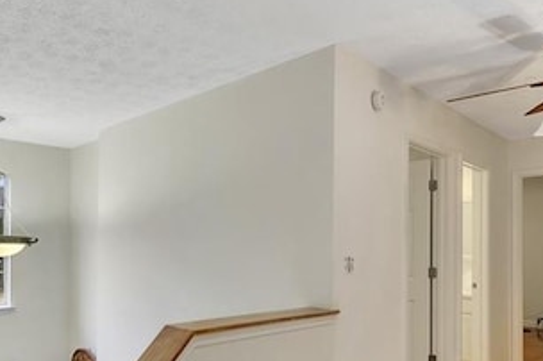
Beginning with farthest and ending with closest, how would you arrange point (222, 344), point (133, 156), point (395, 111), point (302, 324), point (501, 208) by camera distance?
point (501, 208) > point (133, 156) > point (395, 111) > point (302, 324) > point (222, 344)

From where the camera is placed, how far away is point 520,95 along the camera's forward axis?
4188 mm

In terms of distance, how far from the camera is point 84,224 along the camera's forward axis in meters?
5.14

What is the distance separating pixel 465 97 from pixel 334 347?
198 centimetres

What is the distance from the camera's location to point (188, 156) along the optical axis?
3796 millimetres

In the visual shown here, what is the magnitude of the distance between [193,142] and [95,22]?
55.5 inches

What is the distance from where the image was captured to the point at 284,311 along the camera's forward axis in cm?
276

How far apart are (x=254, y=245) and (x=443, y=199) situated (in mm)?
1830

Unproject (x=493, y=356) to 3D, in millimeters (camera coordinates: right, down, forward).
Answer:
(2023, 1688, 4981)

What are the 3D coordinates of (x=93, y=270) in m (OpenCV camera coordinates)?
(-1.92, 0.97, 4.95)

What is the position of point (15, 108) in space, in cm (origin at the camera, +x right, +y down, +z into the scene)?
(-210, -60, 377)

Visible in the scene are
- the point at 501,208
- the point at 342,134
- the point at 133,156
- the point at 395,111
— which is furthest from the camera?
the point at 501,208

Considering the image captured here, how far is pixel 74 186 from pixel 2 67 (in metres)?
2.55

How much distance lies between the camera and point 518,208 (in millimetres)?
5609

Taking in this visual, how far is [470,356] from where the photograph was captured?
5.10 m

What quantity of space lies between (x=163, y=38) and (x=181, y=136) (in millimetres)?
1211

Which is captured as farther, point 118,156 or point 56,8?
point 118,156

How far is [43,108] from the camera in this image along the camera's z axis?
3.83 metres

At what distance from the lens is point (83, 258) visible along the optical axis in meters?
5.11

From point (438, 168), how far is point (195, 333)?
2983 millimetres

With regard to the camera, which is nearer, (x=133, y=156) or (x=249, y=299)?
(x=249, y=299)

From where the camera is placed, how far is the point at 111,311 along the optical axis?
172 inches

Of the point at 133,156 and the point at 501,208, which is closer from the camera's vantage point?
the point at 133,156
